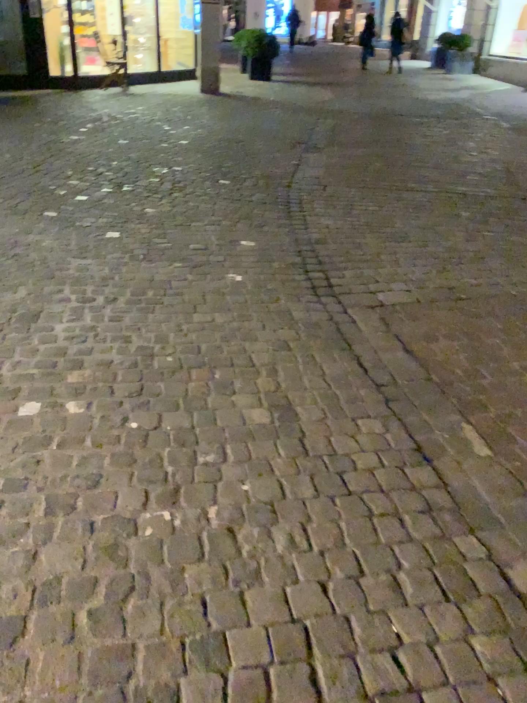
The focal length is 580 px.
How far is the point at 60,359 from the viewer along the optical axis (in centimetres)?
234

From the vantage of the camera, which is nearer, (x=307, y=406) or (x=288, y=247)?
(x=307, y=406)

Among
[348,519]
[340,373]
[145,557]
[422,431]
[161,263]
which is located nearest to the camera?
[145,557]

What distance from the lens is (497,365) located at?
2.56m

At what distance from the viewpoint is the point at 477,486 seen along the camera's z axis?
192cm

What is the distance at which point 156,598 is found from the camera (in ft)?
4.72

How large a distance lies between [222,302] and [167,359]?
0.64m

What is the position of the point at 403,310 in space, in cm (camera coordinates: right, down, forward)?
(73, -17, 302)

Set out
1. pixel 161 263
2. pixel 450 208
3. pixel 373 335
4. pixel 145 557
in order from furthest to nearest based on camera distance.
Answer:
pixel 450 208 → pixel 161 263 → pixel 373 335 → pixel 145 557

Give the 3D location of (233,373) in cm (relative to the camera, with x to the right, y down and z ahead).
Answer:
(-12, 12, 238)

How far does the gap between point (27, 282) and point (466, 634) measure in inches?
97.7

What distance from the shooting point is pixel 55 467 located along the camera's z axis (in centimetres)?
180

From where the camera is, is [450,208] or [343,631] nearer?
[343,631]

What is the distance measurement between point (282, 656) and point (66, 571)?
58 cm

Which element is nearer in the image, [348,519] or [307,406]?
[348,519]

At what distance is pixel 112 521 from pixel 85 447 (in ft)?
1.12

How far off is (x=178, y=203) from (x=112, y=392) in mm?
2524

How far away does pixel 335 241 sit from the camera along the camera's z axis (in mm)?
3910

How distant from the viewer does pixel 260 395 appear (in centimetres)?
226

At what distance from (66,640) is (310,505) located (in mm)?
763

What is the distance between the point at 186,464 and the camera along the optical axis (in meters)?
1.88

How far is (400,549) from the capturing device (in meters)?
1.65

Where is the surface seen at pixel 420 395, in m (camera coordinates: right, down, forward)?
(0.63, 0.21, 2.35)
